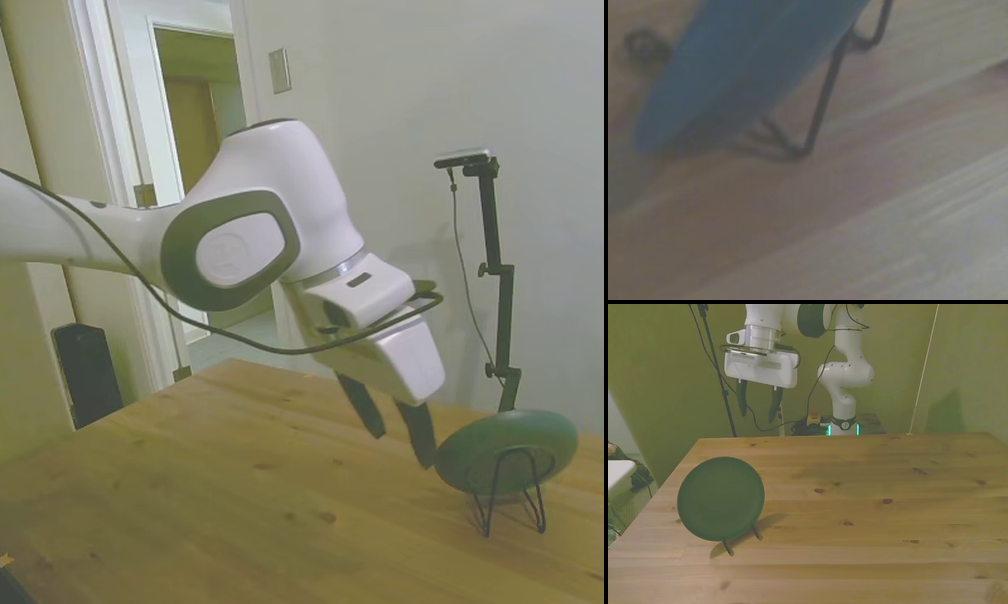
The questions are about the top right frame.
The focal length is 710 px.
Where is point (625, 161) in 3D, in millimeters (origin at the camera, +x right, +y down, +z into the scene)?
(-95, 6, 380)

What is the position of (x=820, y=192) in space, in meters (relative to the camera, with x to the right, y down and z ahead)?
(0.006, 0.023, 0.379)

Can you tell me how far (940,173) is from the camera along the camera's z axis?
0.39m

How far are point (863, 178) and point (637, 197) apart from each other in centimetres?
11.7

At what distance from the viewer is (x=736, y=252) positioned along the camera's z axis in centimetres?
36.7

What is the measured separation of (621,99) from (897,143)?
15.0cm

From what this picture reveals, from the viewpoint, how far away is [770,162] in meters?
0.38

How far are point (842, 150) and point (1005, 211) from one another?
0.306ft

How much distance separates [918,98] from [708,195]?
0.418 ft

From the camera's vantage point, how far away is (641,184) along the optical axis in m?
0.38

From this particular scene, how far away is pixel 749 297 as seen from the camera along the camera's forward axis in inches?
14.21

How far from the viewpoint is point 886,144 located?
0.39 m

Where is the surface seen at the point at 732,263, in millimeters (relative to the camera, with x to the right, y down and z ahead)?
(-38, 57, 366)

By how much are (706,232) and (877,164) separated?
0.317 ft

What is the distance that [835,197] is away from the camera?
0.38m

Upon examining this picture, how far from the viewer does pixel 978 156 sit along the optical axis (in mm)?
389

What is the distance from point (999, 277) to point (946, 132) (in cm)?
8.3

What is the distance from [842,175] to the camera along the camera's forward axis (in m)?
0.38
